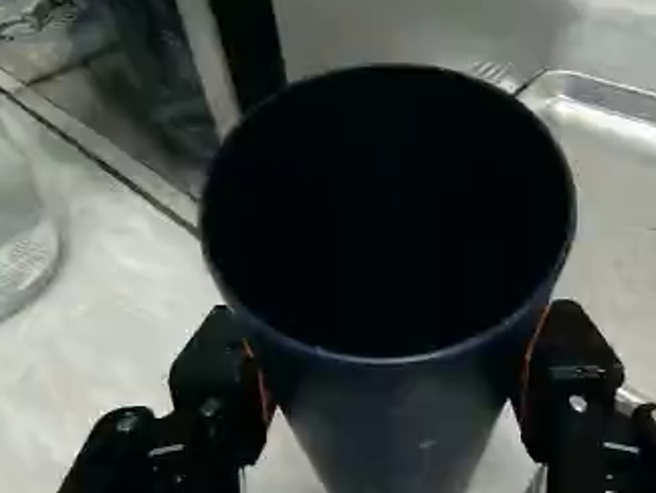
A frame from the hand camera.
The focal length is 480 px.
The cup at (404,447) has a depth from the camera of 11 centimeters.
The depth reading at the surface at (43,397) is 32 centimeters.
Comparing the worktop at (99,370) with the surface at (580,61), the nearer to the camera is the worktop at (99,370).
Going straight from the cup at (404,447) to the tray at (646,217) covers 34 centimeters.
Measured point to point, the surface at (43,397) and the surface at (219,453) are 25 centimeters apart.
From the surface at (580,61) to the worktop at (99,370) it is 51 centimeters.
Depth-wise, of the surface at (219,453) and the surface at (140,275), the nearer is the surface at (219,453).
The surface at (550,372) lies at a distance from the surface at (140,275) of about 32 centimeters.
